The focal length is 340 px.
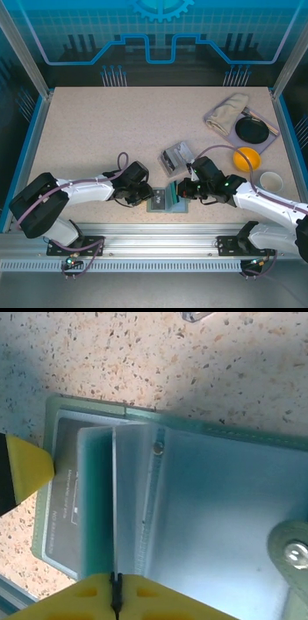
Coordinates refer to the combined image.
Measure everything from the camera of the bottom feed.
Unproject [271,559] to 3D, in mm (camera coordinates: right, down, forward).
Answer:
(45, 36, 139)

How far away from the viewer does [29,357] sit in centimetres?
21.0

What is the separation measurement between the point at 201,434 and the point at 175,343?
44 mm

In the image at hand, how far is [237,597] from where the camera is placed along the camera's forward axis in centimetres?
14.8

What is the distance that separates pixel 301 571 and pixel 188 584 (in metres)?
0.048

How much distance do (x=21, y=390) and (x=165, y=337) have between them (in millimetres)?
108

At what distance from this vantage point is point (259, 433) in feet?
0.475

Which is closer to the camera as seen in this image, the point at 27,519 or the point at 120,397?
the point at 120,397

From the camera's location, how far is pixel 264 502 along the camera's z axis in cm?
13.9

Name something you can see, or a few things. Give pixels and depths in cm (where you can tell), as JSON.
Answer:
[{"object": "thin inner sleeve leaf", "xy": [114, 506]}, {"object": "open holder", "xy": [244, 506], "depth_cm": 14.2}]

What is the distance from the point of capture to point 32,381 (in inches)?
8.31

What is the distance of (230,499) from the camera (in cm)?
14.6

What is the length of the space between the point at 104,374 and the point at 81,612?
0.451 ft

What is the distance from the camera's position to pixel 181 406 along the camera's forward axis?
0.529 ft

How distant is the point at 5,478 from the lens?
162mm

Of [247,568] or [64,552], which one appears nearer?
[247,568]

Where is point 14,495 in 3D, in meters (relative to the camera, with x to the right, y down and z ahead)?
(-0.070, 0.015, 0.165)

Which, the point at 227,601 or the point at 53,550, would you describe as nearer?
the point at 227,601
